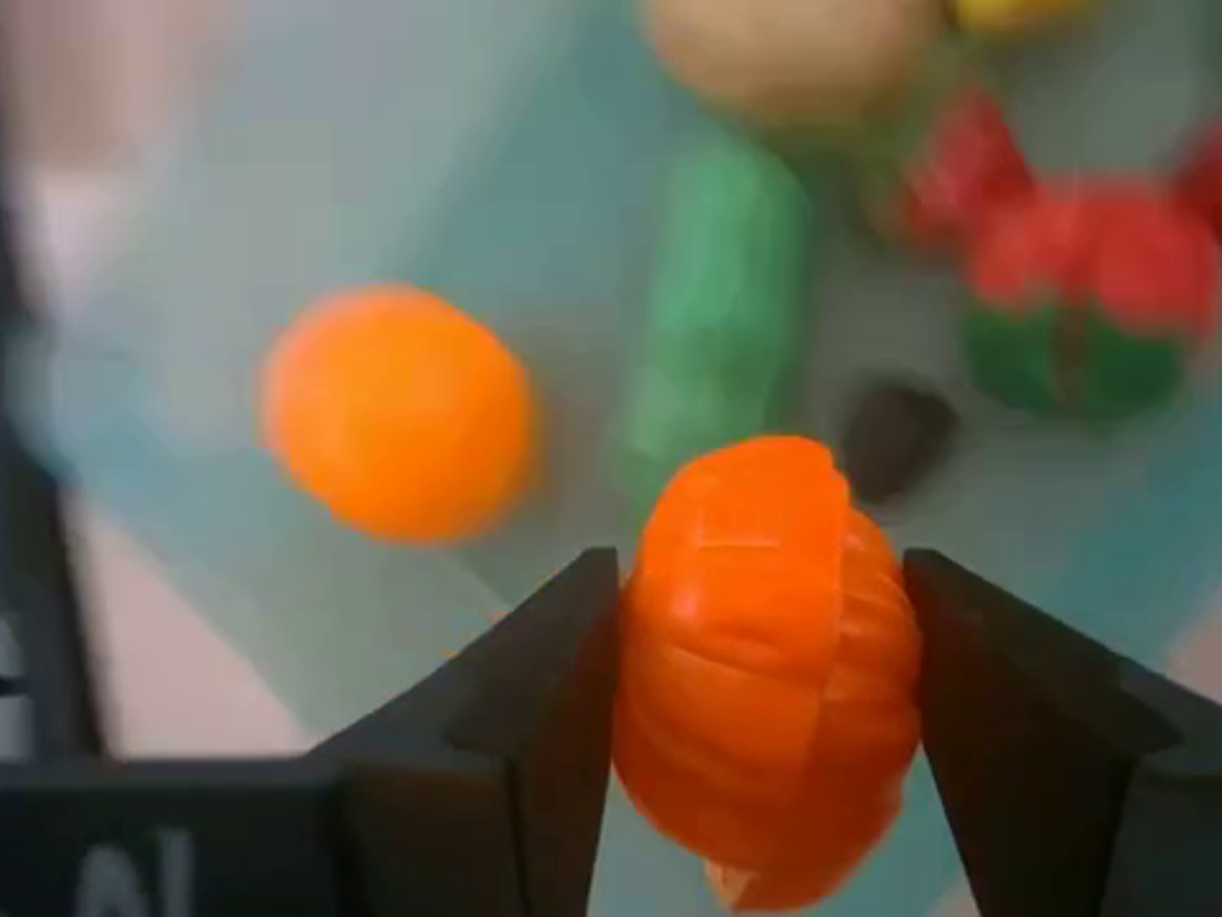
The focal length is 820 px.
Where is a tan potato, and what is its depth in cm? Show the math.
Location: (795, 62)
Opposite edges: (665, 64), (920, 64)
Span in the image = 920 - 665 = 255 px
Physical span: about 5.4 cm
Depth = focal length * physical span / span in the image = 820 * 5.4 / 255 = 17.4 cm
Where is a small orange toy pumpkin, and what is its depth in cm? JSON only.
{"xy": [767, 676], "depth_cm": 8.8}
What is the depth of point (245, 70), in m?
0.25
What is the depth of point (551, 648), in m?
0.07
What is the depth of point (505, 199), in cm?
22.1
